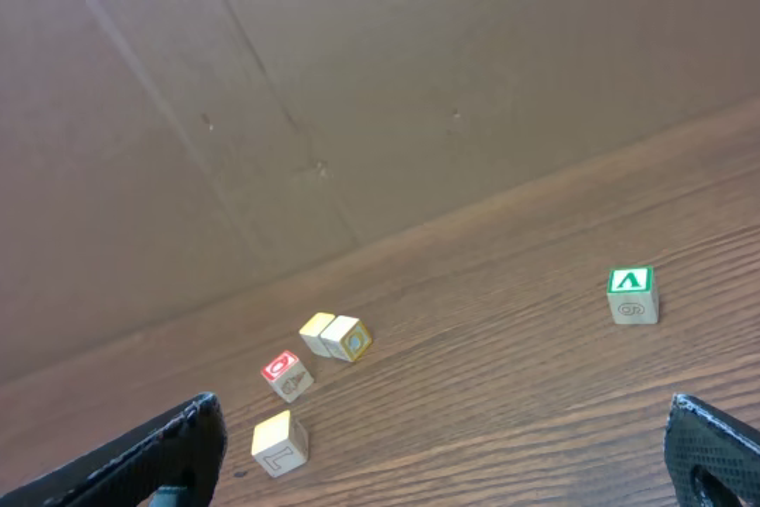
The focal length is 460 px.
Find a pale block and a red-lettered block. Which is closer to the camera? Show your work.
Pale block: pixel (279, 435), depth ≈ 34.0 cm
Red-lettered block: pixel (285, 372), depth ≈ 41.1 cm
Comparison: 34.0 < 41.1
Closer: pale block
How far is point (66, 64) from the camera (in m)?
0.54
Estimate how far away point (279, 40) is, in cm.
53.0
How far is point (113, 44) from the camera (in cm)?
52.7
